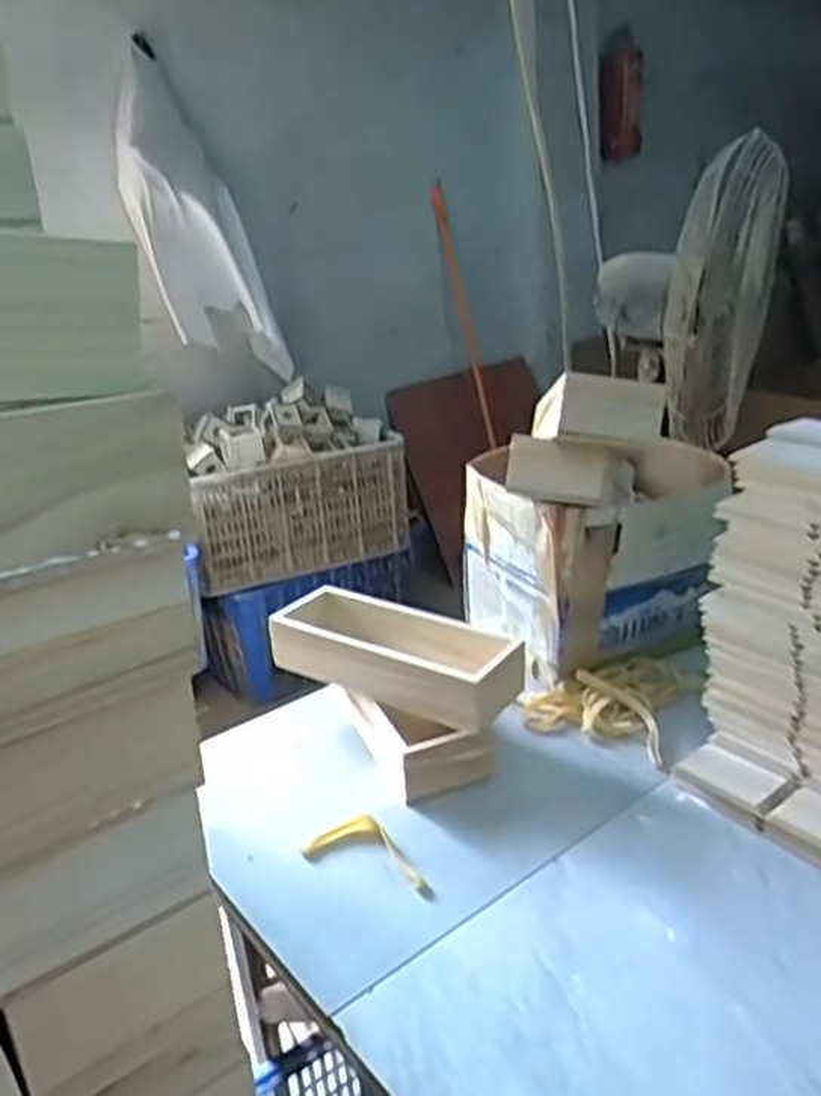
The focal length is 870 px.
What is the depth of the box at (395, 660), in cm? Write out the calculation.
Edges: (274, 613), (518, 697)
Physical size ≈ 28.8 cm
Size in the image = √((518 − 274)² + (697 − 613)²) = 258 px
Distance from the camera = focal length × physical size ÷ size in the image = 870 × 28.8 ÷ 258 = 97.1 cm
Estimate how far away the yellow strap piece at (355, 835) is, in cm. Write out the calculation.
Edges: (301, 849), (432, 891)
Physical size ≈ 12.9 cm
Size in the image = √((432 − 301)² + (891 − 849)²) = 138 px
Distance from the camera = focal length × physical size ÷ size in the image = 870 × 12.9 ÷ 138 = 81.3 cm
